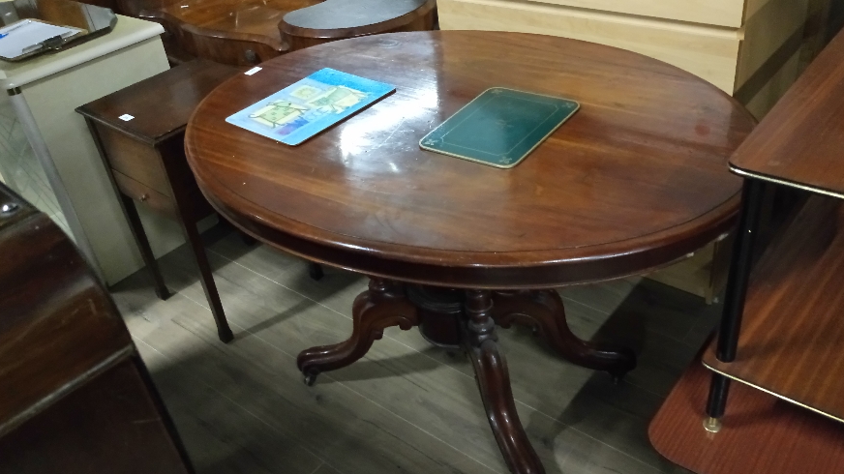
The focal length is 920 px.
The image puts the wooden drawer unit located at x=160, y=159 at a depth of 7.2 ft.
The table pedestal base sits 6.6 ft from the camera.
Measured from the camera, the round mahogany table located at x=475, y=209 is 4.9 ft away.
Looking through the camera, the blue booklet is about 6.0 ft away.
